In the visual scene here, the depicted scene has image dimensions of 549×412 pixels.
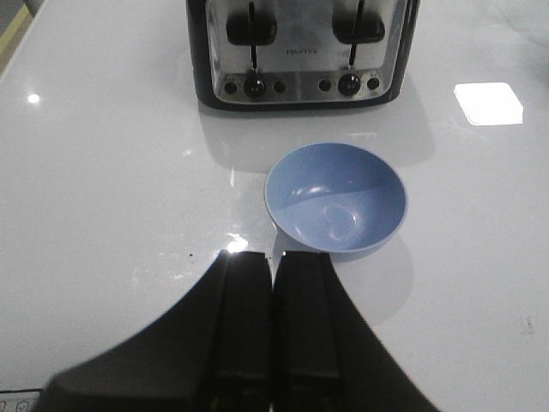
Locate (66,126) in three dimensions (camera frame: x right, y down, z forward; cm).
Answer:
(-26.2, -7.6, 53.1)

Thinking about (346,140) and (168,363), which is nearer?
(168,363)

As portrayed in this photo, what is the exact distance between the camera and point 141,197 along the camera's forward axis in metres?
0.46

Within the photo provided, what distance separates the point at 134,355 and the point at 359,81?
0.48 metres

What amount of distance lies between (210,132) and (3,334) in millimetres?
295

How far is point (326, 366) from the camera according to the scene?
74 millimetres

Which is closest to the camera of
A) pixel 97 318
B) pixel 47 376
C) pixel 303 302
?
pixel 303 302

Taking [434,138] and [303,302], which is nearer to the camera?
[303,302]

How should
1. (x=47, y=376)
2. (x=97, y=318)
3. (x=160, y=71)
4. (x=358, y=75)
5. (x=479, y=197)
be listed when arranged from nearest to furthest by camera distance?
(x=47, y=376) → (x=97, y=318) → (x=479, y=197) → (x=358, y=75) → (x=160, y=71)

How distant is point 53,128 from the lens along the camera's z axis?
1.735 feet

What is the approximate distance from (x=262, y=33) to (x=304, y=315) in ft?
1.34

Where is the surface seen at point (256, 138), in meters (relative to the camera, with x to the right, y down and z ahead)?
(-0.023, -0.060, 0.518)

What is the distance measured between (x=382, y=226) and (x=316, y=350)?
337 mm

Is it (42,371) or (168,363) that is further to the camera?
(42,371)

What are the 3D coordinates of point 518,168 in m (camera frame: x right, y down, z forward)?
(0.277, -0.021, 0.484)

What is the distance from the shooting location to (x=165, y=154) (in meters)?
0.50

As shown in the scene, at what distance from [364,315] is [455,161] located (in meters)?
0.23

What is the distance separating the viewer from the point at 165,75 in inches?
23.53

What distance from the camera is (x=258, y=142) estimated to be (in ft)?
1.69

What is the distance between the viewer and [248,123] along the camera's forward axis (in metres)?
0.54

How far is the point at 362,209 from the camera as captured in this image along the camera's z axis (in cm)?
43.9

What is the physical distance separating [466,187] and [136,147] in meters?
0.38

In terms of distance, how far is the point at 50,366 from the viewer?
348 millimetres
